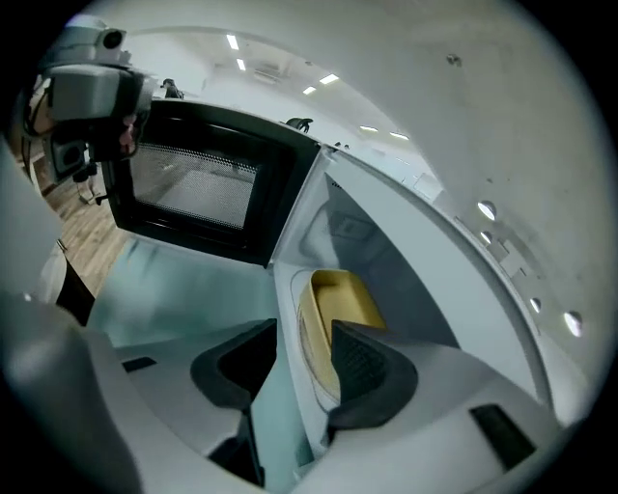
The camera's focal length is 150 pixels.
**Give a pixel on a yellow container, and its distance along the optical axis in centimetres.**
(340,300), 23.8 cm

